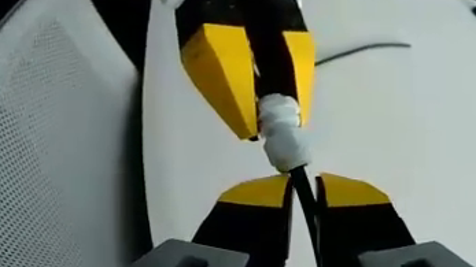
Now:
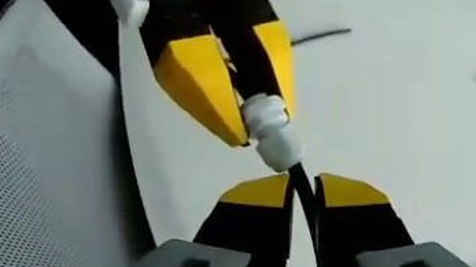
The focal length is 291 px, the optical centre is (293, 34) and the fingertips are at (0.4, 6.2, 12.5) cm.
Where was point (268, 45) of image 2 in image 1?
[293, 51]
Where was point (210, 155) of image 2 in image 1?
[216, 159]
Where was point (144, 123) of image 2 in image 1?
[159, 121]
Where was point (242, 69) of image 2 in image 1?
[264, 74]
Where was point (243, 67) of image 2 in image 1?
[265, 74]
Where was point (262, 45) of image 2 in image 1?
[288, 50]
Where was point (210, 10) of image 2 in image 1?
[246, 8]
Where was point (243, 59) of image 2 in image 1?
[266, 67]
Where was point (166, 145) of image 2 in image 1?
[179, 147]
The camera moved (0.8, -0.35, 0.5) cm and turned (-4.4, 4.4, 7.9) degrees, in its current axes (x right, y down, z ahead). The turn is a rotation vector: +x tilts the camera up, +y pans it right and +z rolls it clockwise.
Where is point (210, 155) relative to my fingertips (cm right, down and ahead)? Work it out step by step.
Same point in image 1: (216, 159)
Lens distortion: too large to triangulate
Depth ~ 28.0 cm
Right of the camera ~ -8.8 cm
Down from the camera ~ 12.8 cm
Offset = (right, down, depth) - fingertips = (-8.8, 12.8, 28.0) - (0.4, 6.2, 12.5) = (-9.2, 6.6, 15.5) cm
Would the fingertips close on that exact spot? no
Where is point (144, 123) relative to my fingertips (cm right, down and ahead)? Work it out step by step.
Same point in image 1: (159, 121)
Lens distortion: too large to triangulate
Depth ~ 28.3 cm
Right of the camera ~ -16.6 cm
Down from the camera ~ 9.9 cm
Offset = (right, down, depth) - fingertips = (-16.6, 9.9, 28.3) - (0.4, 6.2, 12.5) = (-17.0, 3.7, 15.8) cm
Would the fingertips close on that exact spot? no
